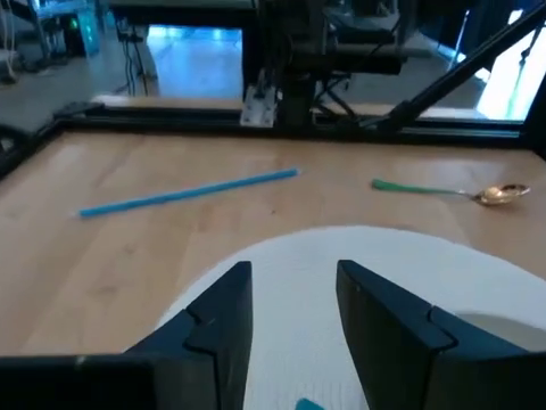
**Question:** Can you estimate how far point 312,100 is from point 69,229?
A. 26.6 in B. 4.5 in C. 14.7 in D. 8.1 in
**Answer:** C

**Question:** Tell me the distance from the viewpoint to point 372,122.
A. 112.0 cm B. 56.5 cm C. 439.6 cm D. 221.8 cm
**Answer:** B

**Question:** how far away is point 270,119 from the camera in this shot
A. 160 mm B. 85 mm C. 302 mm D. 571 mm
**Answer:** D

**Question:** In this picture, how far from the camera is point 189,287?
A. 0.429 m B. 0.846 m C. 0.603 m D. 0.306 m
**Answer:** D

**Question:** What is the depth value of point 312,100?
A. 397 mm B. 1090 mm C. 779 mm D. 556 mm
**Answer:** D

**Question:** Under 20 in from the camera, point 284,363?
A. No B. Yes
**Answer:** B

